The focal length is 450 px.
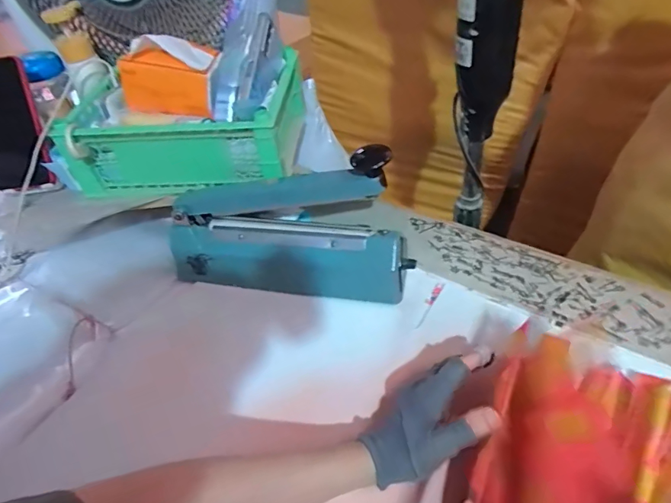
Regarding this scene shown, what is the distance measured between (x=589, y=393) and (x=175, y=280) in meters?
0.51

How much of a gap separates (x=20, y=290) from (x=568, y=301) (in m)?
0.70

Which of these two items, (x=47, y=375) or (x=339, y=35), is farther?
(x=339, y=35)

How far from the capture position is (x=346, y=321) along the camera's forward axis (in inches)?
21.69

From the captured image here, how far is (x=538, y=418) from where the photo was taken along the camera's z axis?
1.197ft

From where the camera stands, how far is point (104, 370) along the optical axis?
21.13 inches

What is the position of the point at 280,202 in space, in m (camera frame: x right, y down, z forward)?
(-0.066, -0.058, 0.540)

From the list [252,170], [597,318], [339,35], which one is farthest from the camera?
[339,35]

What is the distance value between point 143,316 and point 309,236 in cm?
23.8

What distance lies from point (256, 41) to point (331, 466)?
1.595 feet

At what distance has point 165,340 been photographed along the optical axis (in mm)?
569

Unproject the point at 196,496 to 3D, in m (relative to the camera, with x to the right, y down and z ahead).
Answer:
(-0.101, 0.178, 0.329)

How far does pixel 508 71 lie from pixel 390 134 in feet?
1.43

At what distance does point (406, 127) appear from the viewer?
36.95 inches

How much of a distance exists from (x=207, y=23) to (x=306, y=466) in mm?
625

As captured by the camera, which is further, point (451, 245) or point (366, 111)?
point (366, 111)

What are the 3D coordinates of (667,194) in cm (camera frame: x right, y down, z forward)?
(34.8, -5.9, 47.5)

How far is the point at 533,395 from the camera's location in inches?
14.86

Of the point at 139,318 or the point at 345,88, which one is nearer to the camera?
the point at 139,318

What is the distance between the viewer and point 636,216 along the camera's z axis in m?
0.52

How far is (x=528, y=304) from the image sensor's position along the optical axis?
55.3 centimetres

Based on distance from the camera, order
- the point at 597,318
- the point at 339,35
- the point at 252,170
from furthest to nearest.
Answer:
the point at 339,35
the point at 252,170
the point at 597,318

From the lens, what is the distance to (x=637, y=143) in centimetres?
56.7
